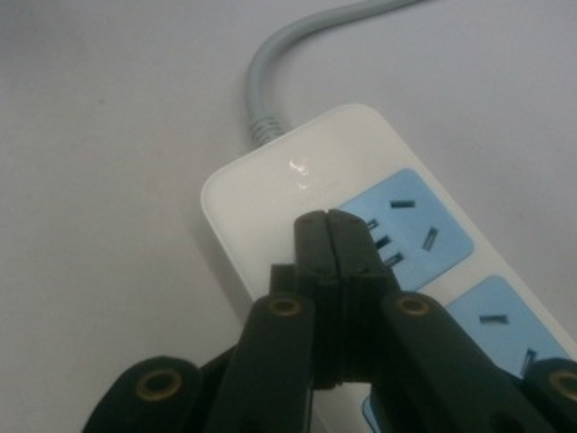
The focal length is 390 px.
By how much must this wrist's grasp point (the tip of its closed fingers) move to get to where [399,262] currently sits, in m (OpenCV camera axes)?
(0.023, 0.007, 0.004)

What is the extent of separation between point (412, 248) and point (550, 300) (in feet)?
0.216

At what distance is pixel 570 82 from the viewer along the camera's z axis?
17.5 centimetres

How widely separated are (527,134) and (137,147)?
16.7cm

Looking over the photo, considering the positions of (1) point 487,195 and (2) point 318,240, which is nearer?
(2) point 318,240

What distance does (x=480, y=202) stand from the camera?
0.155 meters

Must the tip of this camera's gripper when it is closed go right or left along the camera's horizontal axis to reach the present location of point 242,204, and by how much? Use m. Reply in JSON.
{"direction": "left", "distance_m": 0.024}

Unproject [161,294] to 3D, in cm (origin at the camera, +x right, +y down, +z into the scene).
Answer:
(-4.7, 2.9, 14.5)

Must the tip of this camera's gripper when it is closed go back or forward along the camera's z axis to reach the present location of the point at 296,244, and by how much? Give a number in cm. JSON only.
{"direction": "back", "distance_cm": 2.4}

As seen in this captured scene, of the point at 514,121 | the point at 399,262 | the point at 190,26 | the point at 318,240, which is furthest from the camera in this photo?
the point at 190,26

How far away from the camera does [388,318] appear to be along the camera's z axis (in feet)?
0.222

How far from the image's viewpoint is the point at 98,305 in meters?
0.145

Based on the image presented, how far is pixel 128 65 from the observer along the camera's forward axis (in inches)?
7.34

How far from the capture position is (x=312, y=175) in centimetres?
12.9

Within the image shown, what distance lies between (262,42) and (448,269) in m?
0.138

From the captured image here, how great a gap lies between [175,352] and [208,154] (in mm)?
80

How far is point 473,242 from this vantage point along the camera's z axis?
0.117 meters

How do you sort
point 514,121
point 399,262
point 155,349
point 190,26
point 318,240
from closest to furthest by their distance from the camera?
point 318,240, point 399,262, point 155,349, point 514,121, point 190,26

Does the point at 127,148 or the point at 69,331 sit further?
the point at 127,148

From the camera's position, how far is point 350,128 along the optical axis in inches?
5.32

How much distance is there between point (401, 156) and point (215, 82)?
97 mm

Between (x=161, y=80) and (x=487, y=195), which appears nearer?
(x=487, y=195)

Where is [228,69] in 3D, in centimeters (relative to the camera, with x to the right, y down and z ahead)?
(-2.8, -6.9, 18.4)

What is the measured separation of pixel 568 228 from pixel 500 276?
6.1 centimetres

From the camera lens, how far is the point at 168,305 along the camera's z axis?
5.66 inches

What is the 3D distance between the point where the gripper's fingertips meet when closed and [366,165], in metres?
0.033

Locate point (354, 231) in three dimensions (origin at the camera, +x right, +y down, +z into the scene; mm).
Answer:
(15, 3, 90)
